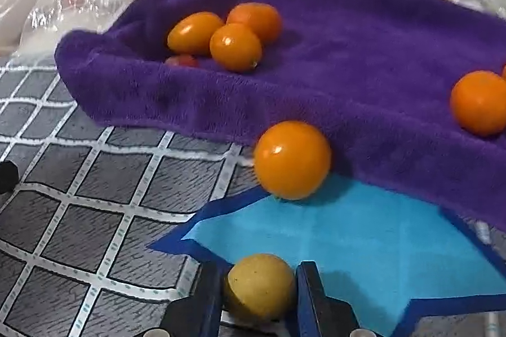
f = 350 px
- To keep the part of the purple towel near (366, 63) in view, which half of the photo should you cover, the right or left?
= left
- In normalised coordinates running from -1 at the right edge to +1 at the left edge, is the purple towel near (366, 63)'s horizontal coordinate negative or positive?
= negative
